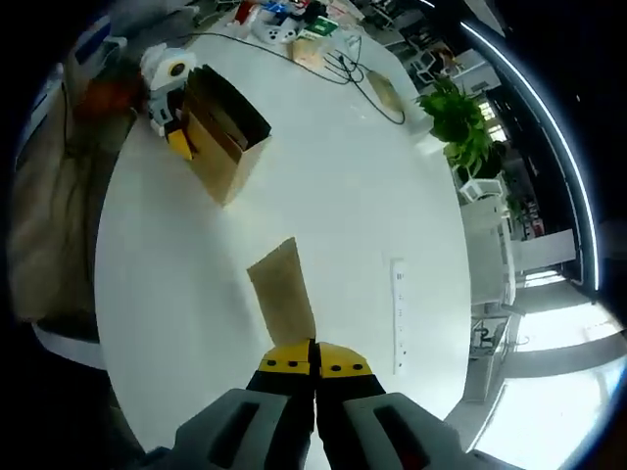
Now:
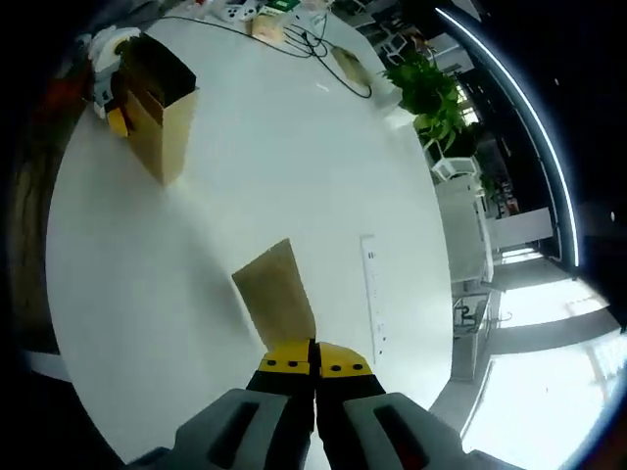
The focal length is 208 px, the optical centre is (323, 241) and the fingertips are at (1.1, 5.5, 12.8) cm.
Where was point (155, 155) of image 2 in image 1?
[221, 181]
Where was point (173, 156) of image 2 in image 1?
[238, 183]
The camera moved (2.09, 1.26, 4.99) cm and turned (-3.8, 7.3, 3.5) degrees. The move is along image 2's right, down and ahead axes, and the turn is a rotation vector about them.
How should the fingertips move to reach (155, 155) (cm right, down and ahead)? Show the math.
Match in image 1: (221, 181)
Lens distortion: too large to triangulate
Estimated depth ~ 15.0 cm
Right of the camera ~ -17.6 cm
Down from the camera ~ -9.1 cm
From the fingertips = (right, down, depth) - fingertips = (-17.6, -9.1, 15.0) - (1.1, 5.5, 12.8) = (-18.7, -14.6, 2.2) cm
Between the fingers? no
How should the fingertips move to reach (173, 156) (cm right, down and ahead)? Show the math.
Match in image 1: (238, 183)
Lens distortion: too large to triangulate
Estimated depth ~ 16.7 cm
Right of the camera ~ -16.1 cm
Down from the camera ~ -9.2 cm
From the fingertips = (right, down, depth) - fingertips = (-16.1, -9.2, 16.7) - (1.1, 5.5, 12.8) = (-17.2, -14.7, 3.9) cm
Between the fingers? no
